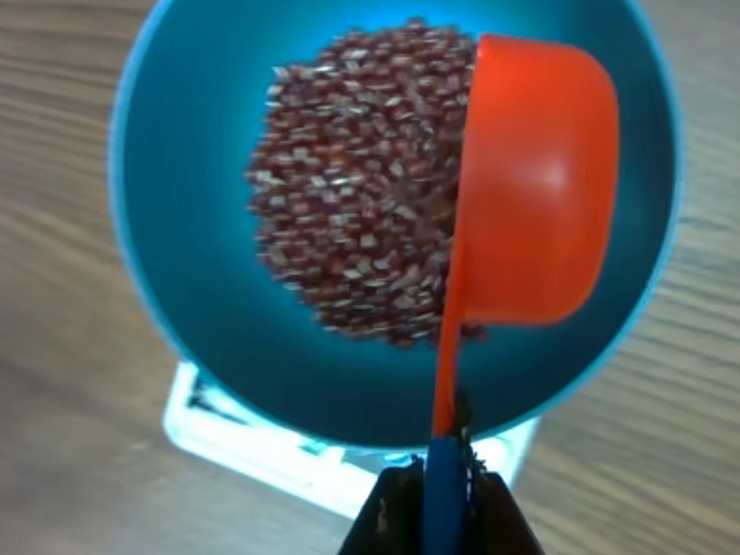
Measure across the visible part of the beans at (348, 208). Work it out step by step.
Actual size ≈ 11.4 cm
Edges: (333, 332), (370, 31)
Size in pixels = √((370 - 333)² + (332 - 31)²) = 303 px
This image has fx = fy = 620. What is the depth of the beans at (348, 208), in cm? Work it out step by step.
Depth = focal length · actual size / size in pixels = 620 · 11.4 / 303 = 23.3 cm
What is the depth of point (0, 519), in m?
0.302
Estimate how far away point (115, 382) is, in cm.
29.5
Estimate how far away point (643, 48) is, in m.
0.172
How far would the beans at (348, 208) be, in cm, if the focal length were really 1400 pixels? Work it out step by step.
Depth = focal length · actual size / size in pixels = 1400 · 11.4 / 303 = 52.7 cm
